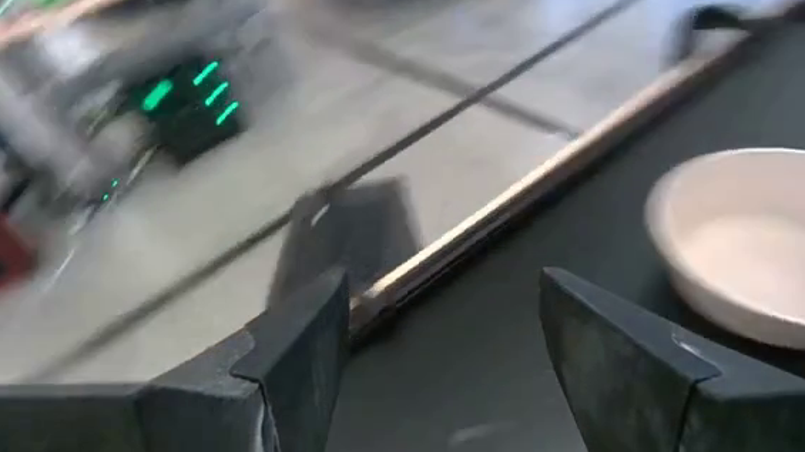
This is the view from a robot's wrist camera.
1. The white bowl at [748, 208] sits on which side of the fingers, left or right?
Right
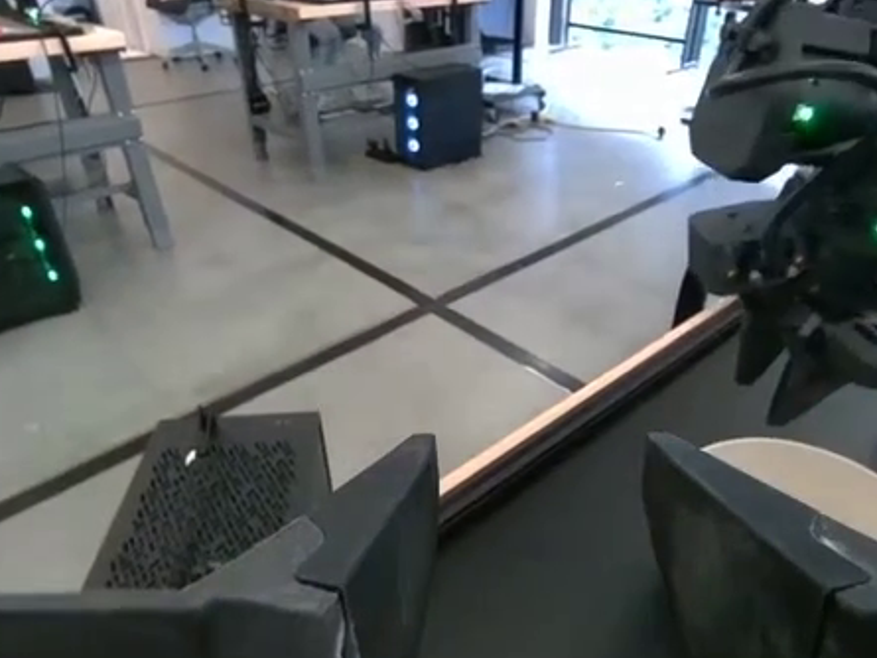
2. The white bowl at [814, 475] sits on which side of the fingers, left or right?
Right
